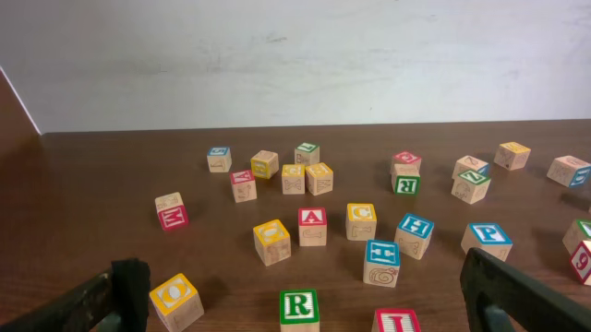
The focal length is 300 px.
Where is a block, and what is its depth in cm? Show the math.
Position in the image: (312, 224)
Edges: (313, 207), (313, 245)
Span in pixels = 245 − 207 = 38 px
Physical span ≈ 4.1 cm
Distance from the camera = focal length × physical span / span in pixels = 300 × 4.1 / 38 = 32.4 cm
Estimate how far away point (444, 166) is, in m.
0.470
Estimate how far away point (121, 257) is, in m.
0.326
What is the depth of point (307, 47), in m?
0.548
